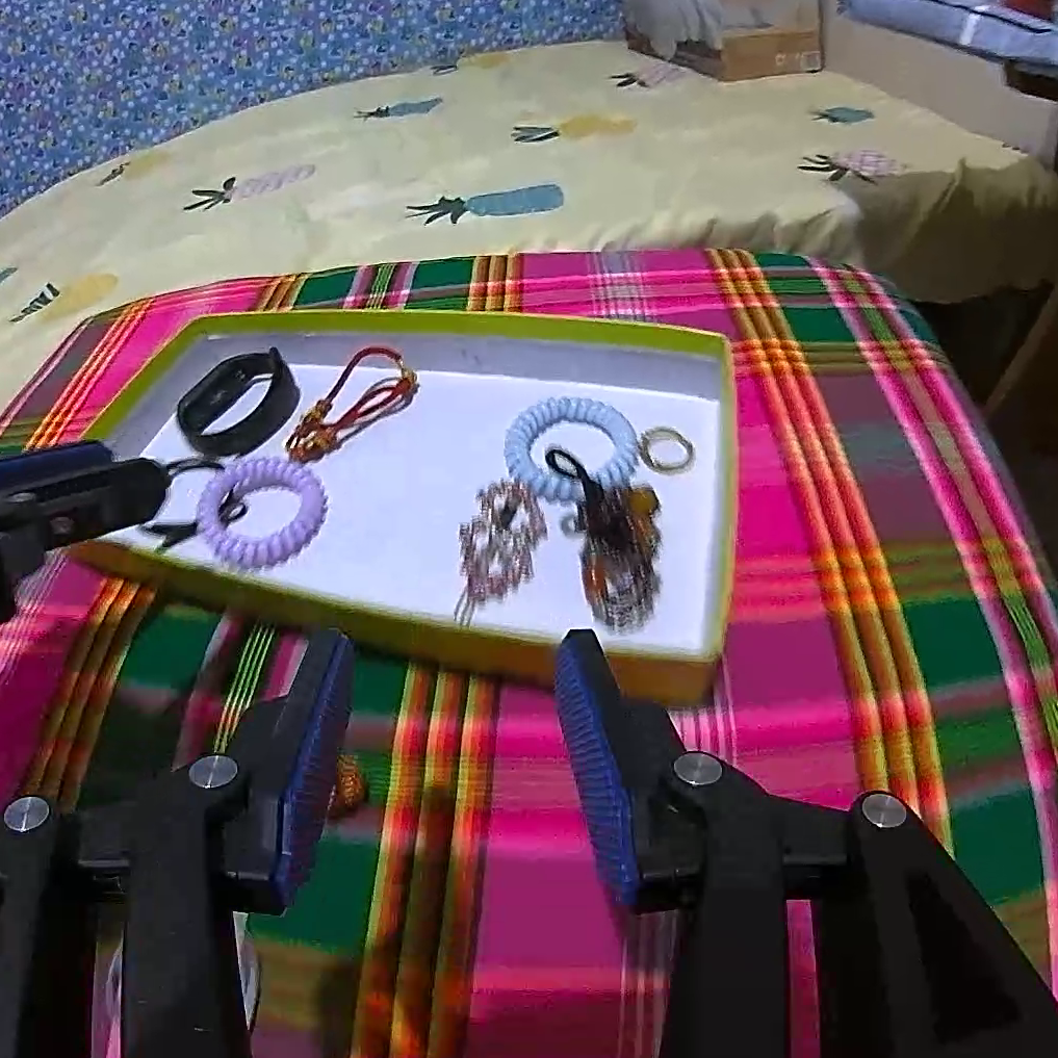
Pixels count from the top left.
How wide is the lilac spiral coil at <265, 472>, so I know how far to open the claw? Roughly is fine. roughly 5 cm
